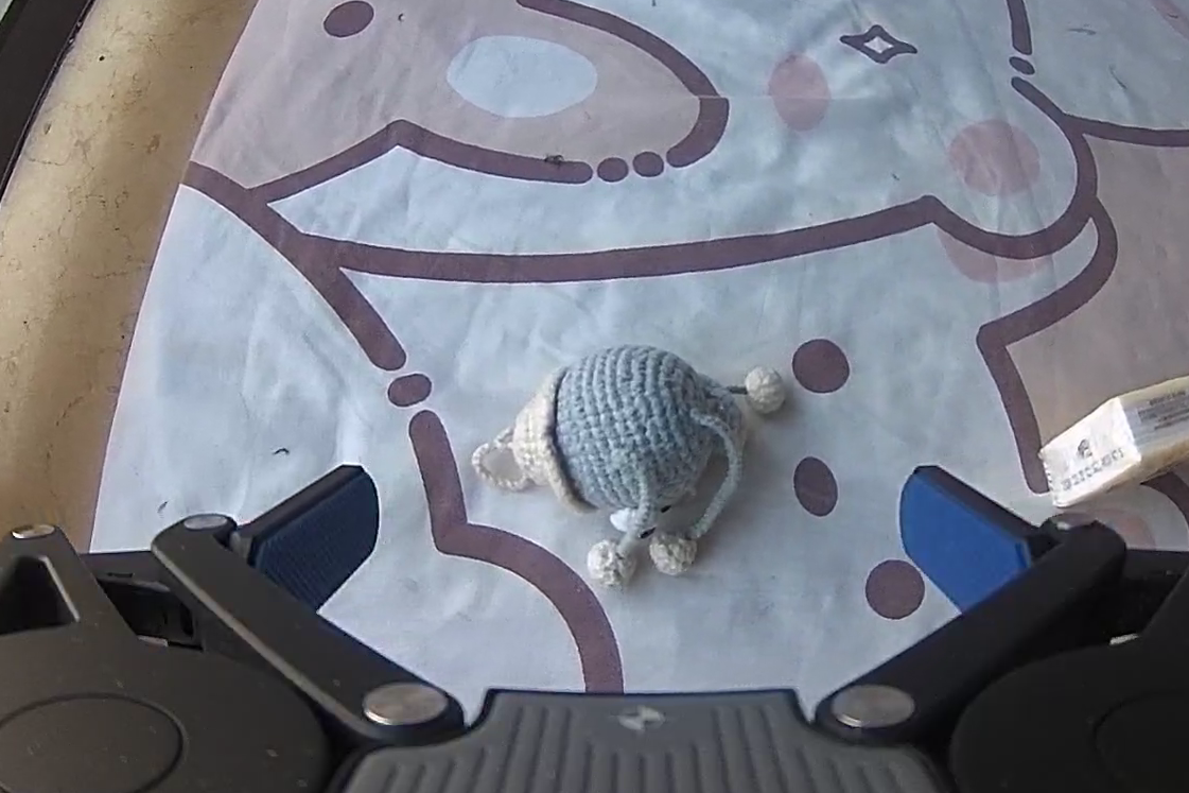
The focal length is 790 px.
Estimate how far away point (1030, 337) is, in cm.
29.0
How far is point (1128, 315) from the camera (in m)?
0.30
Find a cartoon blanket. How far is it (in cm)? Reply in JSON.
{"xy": [908, 110], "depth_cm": 33.6}
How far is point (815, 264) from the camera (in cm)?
29.7
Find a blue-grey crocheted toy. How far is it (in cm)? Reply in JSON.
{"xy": [626, 427], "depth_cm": 21.5}
